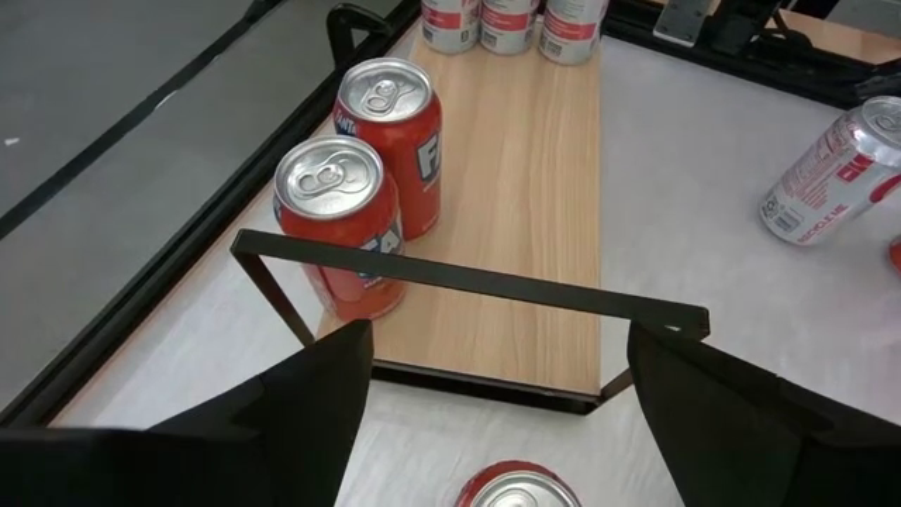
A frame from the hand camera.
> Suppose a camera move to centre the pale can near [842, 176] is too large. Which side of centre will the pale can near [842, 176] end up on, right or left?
left
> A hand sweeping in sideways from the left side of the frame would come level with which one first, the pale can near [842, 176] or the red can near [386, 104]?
the red can
